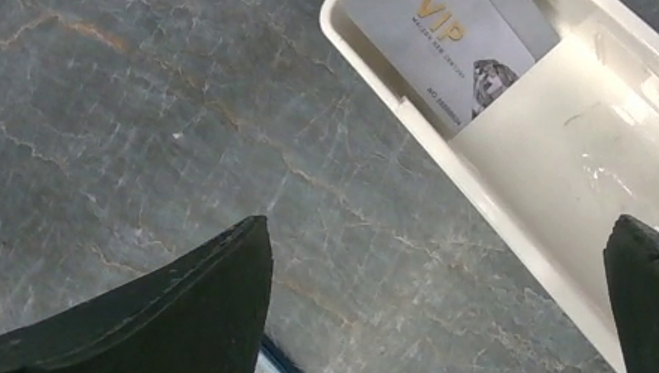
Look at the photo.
how far between point (159,140) and point (56,346)
[A] 330 mm
[B] 587 mm
[C] 186 mm
A

farther from camera: point (11,137) or point (541,273)?
[A] point (11,137)
[B] point (541,273)
A

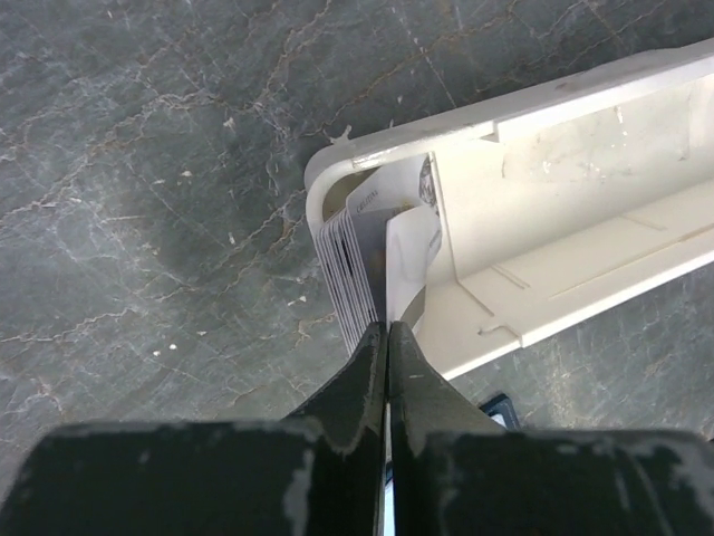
how far between point (85,297) and point (343,265)
[A] 72 mm
[B] 115 mm
B

farther from camera: point (80,398) or point (343,265)?
[A] point (343,265)
[B] point (80,398)
B

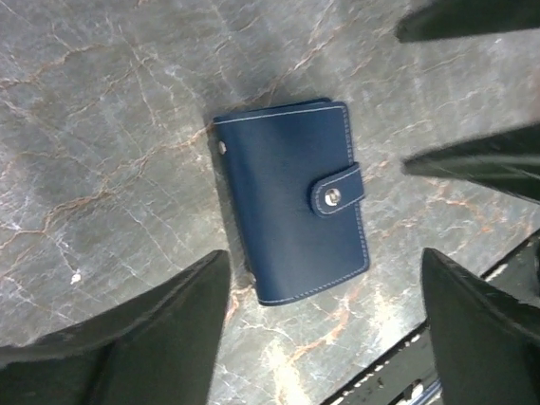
how far between point (489,264) and point (269,114)
[A] 266 mm
[B] 574 mm
A

farther from camera: point (420,325) or point (512,309)?
[A] point (420,325)
[B] point (512,309)
A

